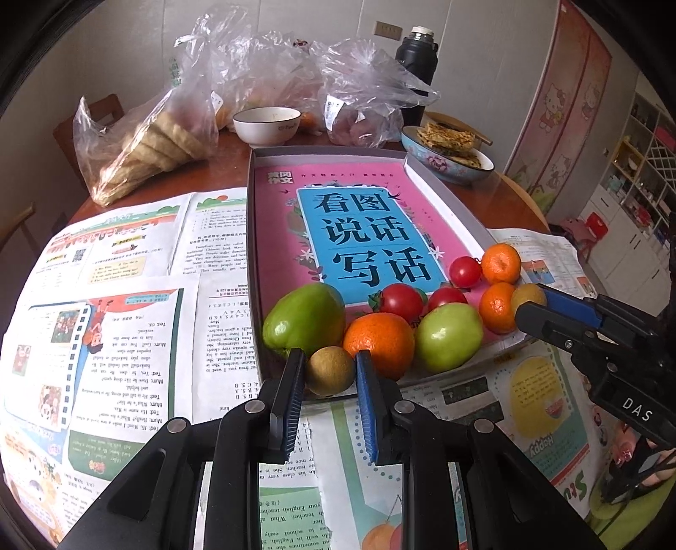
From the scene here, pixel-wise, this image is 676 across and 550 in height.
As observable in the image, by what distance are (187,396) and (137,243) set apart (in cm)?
18.1

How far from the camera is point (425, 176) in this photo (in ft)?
1.033

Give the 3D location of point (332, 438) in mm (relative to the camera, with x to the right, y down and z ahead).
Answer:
(0, 90, 140)

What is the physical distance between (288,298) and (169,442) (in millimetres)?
97

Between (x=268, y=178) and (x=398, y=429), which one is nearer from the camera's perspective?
(x=398, y=429)

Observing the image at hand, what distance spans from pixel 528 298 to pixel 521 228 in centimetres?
31.4

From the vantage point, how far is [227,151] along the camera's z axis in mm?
368

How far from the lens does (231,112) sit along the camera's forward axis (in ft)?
1.220

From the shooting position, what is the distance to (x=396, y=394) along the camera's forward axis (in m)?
0.090

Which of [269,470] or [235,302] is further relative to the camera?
[235,302]

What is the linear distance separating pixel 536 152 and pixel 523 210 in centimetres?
153.3

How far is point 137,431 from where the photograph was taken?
11.6 centimetres

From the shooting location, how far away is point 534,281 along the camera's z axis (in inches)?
10.30

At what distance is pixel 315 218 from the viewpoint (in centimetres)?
25.3

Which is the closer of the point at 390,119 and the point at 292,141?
the point at 390,119

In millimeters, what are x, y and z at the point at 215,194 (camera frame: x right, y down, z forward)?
(-145, -118, 285)

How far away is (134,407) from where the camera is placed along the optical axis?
0.415ft
